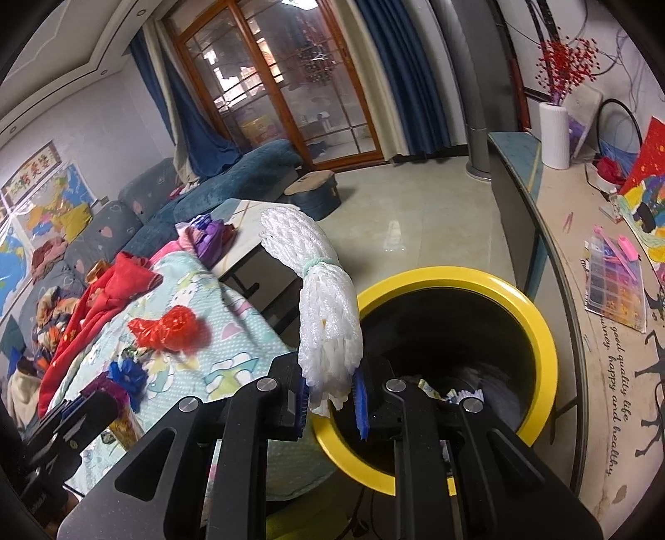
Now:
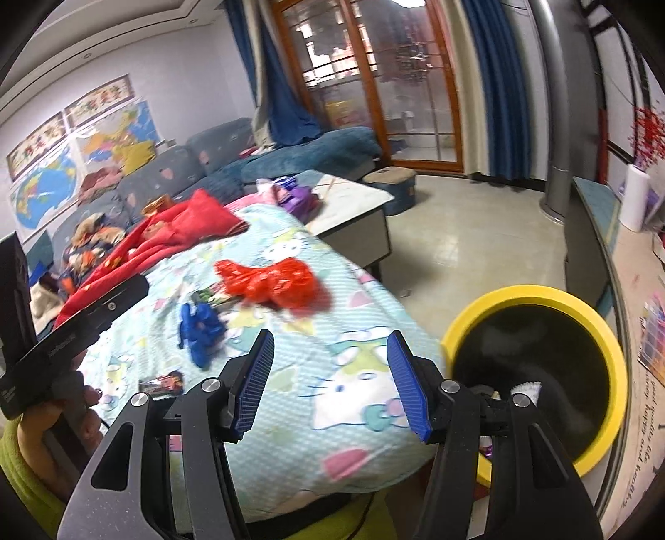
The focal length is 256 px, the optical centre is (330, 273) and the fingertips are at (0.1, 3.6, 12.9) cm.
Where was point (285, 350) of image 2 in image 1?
[181, 386]
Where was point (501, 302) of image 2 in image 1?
[392, 290]
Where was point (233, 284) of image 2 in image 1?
[141, 339]
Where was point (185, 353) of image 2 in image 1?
[126, 402]
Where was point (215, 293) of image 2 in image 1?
[137, 348]
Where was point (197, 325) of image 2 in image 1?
[124, 378]
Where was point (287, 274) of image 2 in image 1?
[169, 323]
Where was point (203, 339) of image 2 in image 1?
[131, 388]
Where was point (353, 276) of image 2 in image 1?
[230, 308]
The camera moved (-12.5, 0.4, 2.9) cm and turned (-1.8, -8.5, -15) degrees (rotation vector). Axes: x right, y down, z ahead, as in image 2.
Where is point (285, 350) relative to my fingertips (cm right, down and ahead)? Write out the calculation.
In image 1: (181, 386)
Lens distortion: too large to triangulate
Estimated depth ≈ 24.9 cm
Right of the camera ≈ -4.6 cm
Down from the camera ≈ 7.9 cm
From the fingertips = (right, down, depth) - fingertips = (-4.6, 7.9, 24.9) - (0.1, 3.6, 12.9) = (-4.7, 4.3, 12.0) cm
Between the fingers? no
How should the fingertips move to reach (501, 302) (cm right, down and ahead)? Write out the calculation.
In image 1: (392, 290)
Lens distortion: too large to triangulate
Estimated depth ≈ 27.8 cm
Right of the camera ≈ 22.4 cm
Down from the camera ≈ 3.8 cm
From the fingertips = (right, down, depth) - fingertips = (22.4, 3.8, 27.8) - (0.1, 3.6, 12.9) = (22.3, 0.2, 14.9) cm
Between the fingers? no
